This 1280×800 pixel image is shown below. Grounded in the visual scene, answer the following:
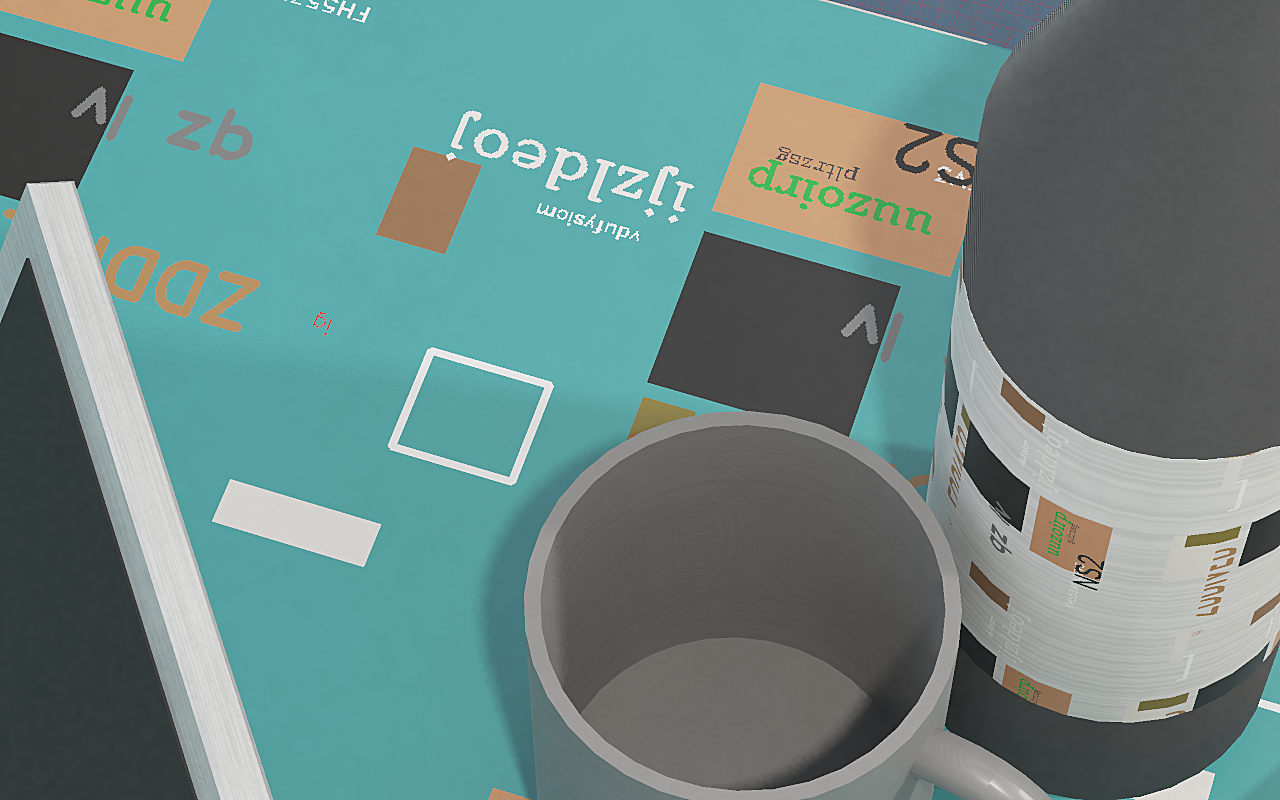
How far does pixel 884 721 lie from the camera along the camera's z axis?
2.478 feet

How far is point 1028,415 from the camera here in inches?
24.80

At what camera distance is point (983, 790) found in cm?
66.1

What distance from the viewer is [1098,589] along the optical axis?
0.667m

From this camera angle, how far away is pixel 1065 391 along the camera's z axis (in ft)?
2.015

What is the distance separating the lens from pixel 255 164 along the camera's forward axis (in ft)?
2.711

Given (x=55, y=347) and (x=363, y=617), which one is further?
(x=363, y=617)

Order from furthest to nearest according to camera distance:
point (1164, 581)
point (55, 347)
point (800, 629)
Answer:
point (800, 629)
point (1164, 581)
point (55, 347)

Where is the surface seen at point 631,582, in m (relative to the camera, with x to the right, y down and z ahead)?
(-0.002, 0.036, 0.727)

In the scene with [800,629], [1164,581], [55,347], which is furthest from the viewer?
[800,629]

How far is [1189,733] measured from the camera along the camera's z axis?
0.728 meters

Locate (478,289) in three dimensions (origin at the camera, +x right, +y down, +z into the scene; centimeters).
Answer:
(-3.6, -2.5, 81.0)

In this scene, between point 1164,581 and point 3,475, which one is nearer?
point 3,475

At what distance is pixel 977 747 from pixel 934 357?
154mm

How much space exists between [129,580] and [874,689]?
0.763ft

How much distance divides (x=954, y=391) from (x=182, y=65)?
0.825ft

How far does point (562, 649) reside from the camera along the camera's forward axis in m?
0.716

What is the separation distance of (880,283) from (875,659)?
105mm

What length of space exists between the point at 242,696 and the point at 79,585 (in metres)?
0.187

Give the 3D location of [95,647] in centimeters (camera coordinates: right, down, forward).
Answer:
(-8.6, 3.9, 57.5)

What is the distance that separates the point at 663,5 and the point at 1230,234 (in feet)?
0.967

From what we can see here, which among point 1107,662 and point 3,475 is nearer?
point 3,475

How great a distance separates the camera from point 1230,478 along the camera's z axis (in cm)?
62.7
